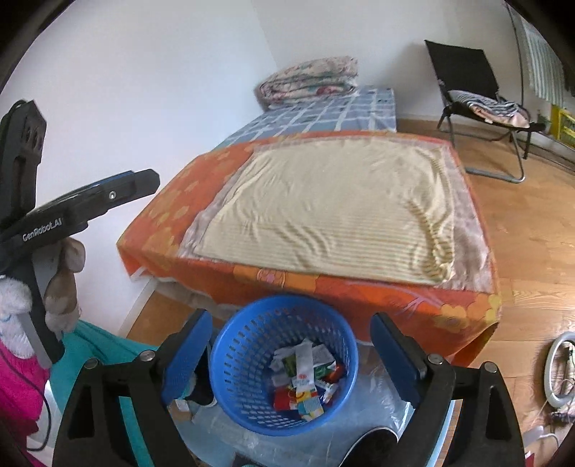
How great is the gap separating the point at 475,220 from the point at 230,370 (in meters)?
0.557

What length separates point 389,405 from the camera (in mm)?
391

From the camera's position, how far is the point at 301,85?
1271 millimetres

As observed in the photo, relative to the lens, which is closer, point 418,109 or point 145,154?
point 145,154

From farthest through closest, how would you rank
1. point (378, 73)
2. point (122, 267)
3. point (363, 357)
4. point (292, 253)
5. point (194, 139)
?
point (378, 73) → point (194, 139) → point (122, 267) → point (363, 357) → point (292, 253)

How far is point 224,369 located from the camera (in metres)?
0.353

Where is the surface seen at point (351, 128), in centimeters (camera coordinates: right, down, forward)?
(25.4, -49.3, 77.6)

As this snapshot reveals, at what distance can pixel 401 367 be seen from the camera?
75mm

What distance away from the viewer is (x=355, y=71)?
1072 millimetres

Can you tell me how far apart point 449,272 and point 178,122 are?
1.263m

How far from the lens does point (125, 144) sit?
0.701m

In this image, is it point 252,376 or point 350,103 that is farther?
point 350,103

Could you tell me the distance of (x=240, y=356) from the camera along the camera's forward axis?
41.4 cm

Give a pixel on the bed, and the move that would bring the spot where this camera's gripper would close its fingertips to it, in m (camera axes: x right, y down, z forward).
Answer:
[323, 201], offset (0.071, -0.136, 0.317)

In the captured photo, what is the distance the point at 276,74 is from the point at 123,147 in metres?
1.187

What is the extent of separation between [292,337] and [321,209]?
30.4 cm

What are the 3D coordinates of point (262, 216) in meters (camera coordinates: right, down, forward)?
(-0.056, -0.072, 0.471)

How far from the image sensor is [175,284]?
90.5cm

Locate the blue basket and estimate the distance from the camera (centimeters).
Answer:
[230, 359], 38.3 centimeters

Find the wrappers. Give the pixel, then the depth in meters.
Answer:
(306,374), 0.380 meters
